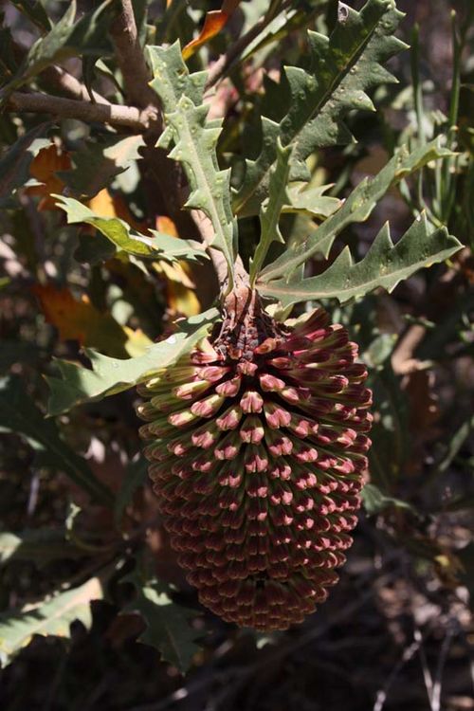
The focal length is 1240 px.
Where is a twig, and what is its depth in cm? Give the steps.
Pixel: (81, 110)
Endpoints: (9, 99), (151, 119)
Apparent size = sqrt((151 - 9)^2 + (119 - 99)^2) = 143 px
Real size: about 4.3 cm
Depth = focal length * real size / apparent size = 1240 * 4.3 / 143 = 37.3 cm
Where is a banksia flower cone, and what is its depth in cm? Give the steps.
Pixel: (261, 461)
Endpoints: (255, 293), (258, 628)
Apparent size = sqrt((258 - 255)^2 + (628 - 293)^2) = 335 px
Real size: about 9.4 cm
Depth = focal length * real size / apparent size = 1240 * 9.4 / 335 = 34.8 cm
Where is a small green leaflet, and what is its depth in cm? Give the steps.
Pixel: (195, 144)
Endpoints: (161, 47), (229, 286)
Apparent size = sqrt((229 - 161)^2 + (286 - 47)^2) = 248 px
Real size: about 6.7 cm
Depth = focal length * real size / apparent size = 1240 * 6.7 / 248 = 33.5 cm
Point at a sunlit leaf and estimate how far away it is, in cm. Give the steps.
Pixel: (120, 370)
Endpoints: (50, 398), (215, 315)
Apparent size = sqrt((215 - 50)^2 + (398 - 315)^2) = 185 px
Real size: about 4.6 cm
Depth = focal length * real size / apparent size = 1240 * 4.6 / 185 = 30.8 cm
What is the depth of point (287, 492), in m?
0.343
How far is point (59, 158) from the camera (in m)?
0.407
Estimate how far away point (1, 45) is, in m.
0.368
